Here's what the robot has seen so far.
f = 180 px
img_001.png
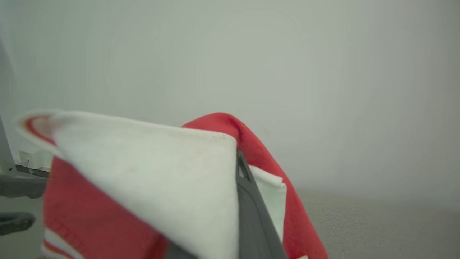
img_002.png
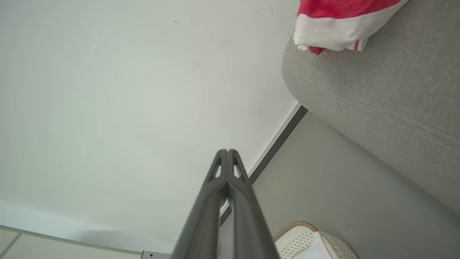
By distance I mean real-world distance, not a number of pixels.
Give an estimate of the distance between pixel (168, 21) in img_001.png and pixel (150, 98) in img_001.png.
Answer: 26.6 centimeters
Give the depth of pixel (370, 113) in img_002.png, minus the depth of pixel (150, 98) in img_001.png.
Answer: -46.0 centimeters
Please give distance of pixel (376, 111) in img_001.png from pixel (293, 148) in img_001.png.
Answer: 29.8 centimeters
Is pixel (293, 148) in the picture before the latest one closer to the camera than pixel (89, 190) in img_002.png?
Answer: Yes
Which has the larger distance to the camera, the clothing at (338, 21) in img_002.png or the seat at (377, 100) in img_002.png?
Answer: The seat
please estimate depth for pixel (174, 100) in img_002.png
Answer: 64.4 centimeters
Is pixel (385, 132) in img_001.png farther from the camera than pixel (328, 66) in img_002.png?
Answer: Yes
